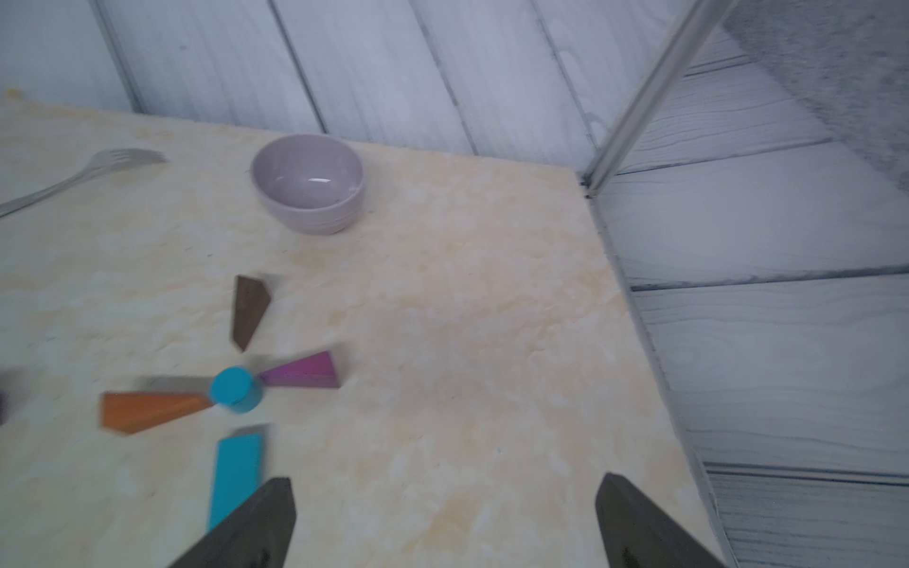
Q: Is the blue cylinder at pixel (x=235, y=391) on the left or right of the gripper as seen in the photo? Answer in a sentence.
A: Relative to the gripper, the blue cylinder at pixel (x=235, y=391) is on the left.
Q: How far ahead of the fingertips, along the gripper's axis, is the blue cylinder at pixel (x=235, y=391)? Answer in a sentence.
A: The blue cylinder at pixel (x=235, y=391) lies ahead of the gripper tips, along the gripper axis, by 12.6 centimeters.
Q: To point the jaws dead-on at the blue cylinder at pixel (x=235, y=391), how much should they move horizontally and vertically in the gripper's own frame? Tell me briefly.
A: Move the gripper 16.6 centimeters left and 7.9 centimeters down.
